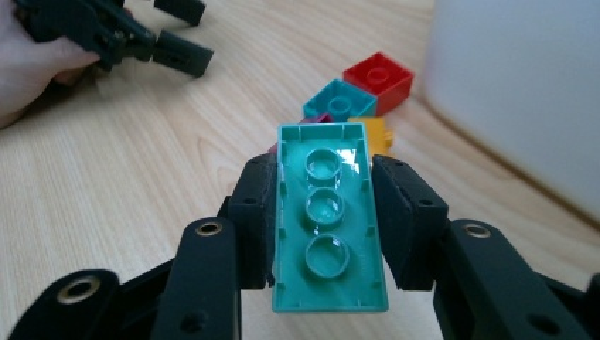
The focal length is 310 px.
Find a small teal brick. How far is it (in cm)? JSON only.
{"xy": [343, 101], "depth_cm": 18.4}
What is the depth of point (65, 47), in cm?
20.7
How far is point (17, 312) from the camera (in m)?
0.16
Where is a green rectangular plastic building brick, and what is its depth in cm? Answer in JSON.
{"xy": [327, 268], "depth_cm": 8.8}
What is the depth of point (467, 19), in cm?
13.5
